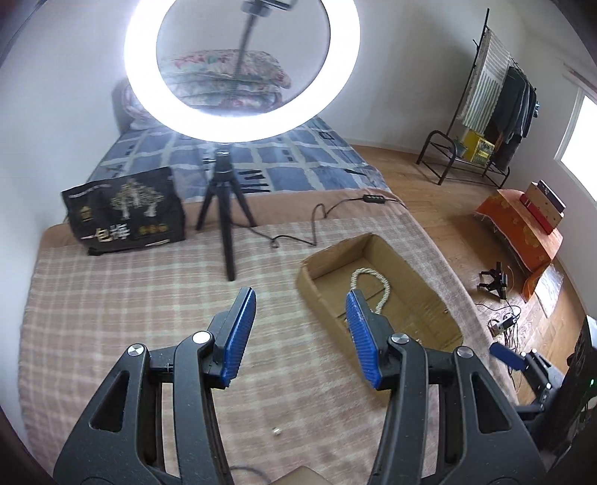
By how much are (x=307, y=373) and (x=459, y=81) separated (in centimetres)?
248.4

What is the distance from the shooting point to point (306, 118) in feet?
0.855

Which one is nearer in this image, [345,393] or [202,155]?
[345,393]

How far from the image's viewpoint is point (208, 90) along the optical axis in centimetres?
20.7

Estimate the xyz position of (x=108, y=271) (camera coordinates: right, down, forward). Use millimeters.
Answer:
(-348, 64, 309)

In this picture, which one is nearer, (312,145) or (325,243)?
(325,243)

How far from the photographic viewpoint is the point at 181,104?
20.5cm

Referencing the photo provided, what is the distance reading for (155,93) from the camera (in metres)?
0.179

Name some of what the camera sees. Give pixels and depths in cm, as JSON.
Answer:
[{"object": "box", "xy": [414, 276], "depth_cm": 35.7}]

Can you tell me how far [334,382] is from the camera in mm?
269

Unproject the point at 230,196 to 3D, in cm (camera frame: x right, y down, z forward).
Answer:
(-10.1, -5.8, 32.4)

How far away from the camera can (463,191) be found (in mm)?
1650

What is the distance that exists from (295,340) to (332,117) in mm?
1623

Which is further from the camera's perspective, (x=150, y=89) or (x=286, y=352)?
(x=286, y=352)

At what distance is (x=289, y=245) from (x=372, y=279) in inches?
6.58

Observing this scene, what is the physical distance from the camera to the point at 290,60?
0.203m

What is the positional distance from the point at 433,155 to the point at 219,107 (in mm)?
2313

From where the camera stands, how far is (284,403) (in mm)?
241
